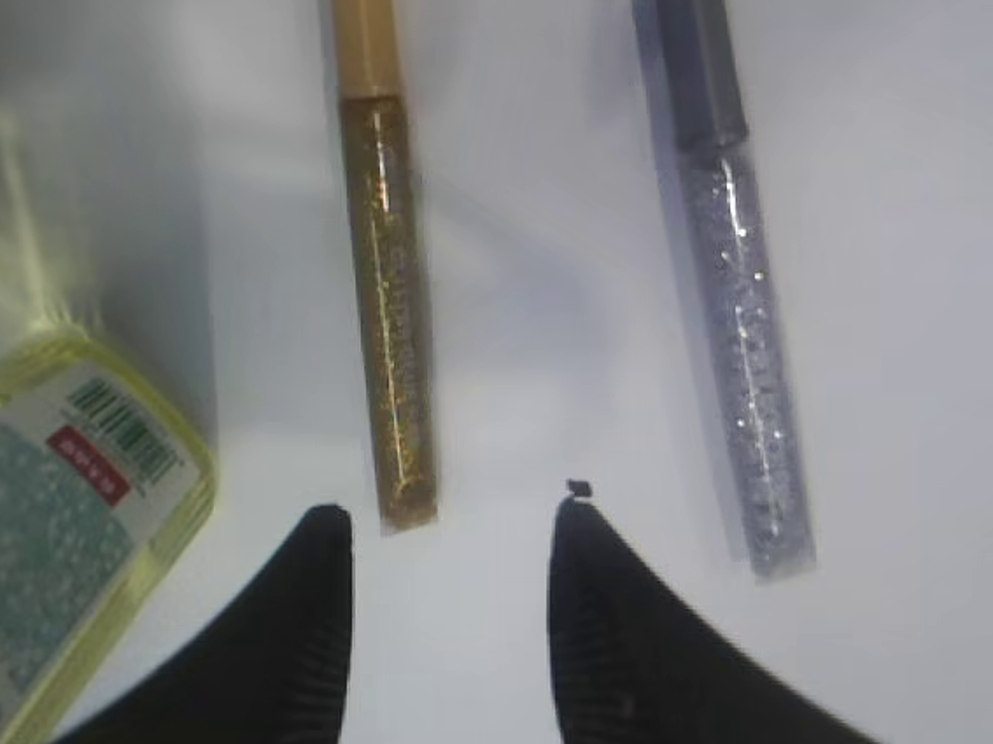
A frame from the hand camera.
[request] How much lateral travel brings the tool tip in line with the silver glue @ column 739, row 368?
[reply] 0.062 m right
